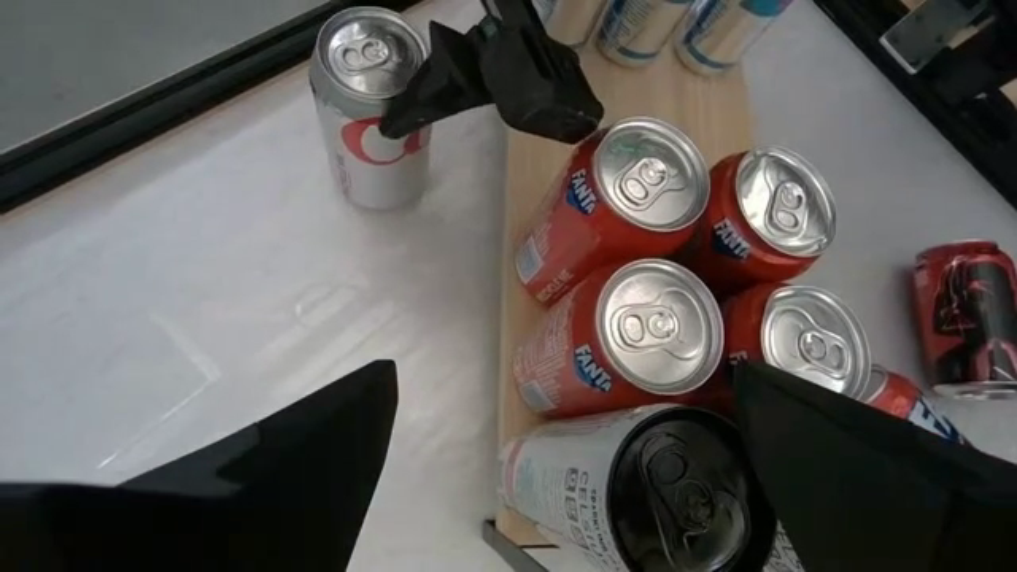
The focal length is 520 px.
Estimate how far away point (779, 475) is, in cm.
8.9
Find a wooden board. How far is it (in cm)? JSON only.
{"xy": [701, 104], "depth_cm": 39.8}
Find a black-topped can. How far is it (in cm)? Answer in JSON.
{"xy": [630, 482], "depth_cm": 14.7}
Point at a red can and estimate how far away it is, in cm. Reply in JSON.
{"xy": [965, 278], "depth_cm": 40.3}
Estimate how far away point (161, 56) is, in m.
0.344
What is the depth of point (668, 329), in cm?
20.0
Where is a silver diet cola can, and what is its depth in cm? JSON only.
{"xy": [369, 56], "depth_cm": 25.1}
